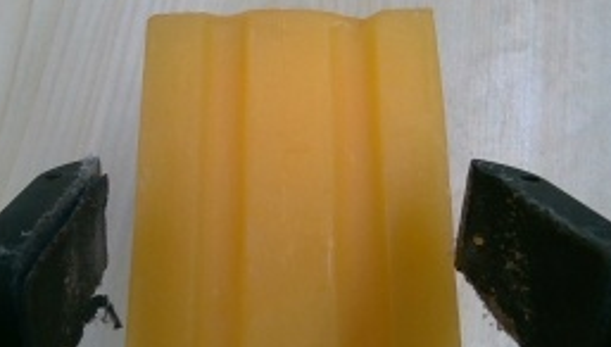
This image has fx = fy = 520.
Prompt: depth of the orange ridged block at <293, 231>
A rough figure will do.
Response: 11 cm.

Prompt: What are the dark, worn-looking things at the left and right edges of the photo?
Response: Gripper fingers

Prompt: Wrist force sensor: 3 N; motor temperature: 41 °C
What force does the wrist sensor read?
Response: 3 N

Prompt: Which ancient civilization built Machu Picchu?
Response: The Inca

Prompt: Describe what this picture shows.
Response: A yellow-orange block with grooves running along it rests on a pale wood-grain surface, between two dark, worn gripper fingers.

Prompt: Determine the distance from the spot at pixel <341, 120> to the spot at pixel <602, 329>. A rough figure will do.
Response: 6 cm.

